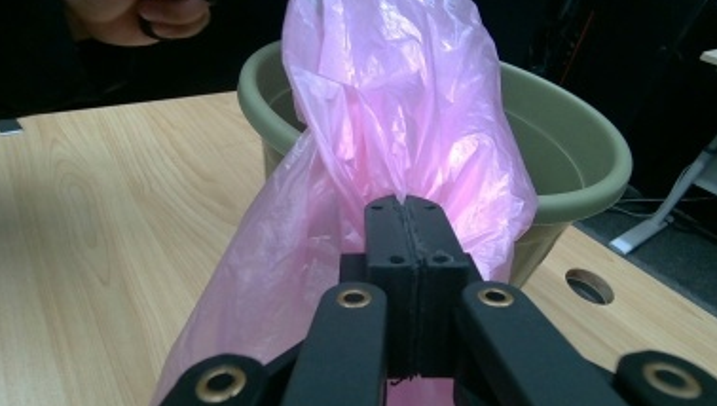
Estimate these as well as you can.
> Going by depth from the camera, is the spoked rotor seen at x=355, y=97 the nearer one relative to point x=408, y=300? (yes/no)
I'd need a view that shows the spoked rotor, and this one doesn't.
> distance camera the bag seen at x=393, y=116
The depth of the bag seen at x=393, y=116 is 14.3 centimeters.
